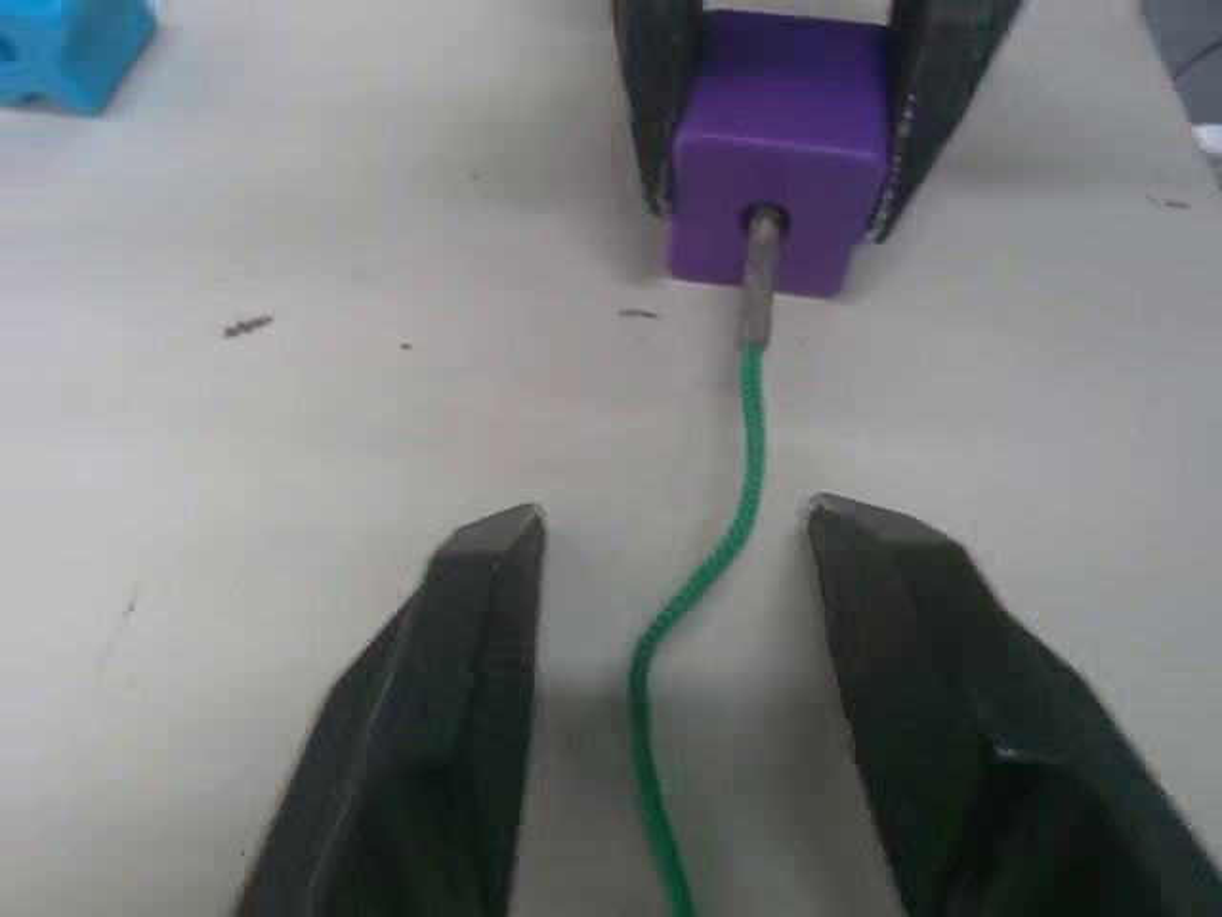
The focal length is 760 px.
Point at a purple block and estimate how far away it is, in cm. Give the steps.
Location: (787, 125)
Opposite edges: (674, 143), (887, 164)
Apparent size = sqrt((887 - 674)^2 + (164 - 143)^2) = 214 px
Physical size: about 2.7 cm
Depth = focal length * physical size / apparent size = 760 * 2.7 / 214 = 9.6 cm
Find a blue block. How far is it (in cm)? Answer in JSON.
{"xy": [69, 52], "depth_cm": 13.4}
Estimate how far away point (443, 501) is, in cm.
10.4
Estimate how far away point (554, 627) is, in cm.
9.6
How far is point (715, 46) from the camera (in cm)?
10.5
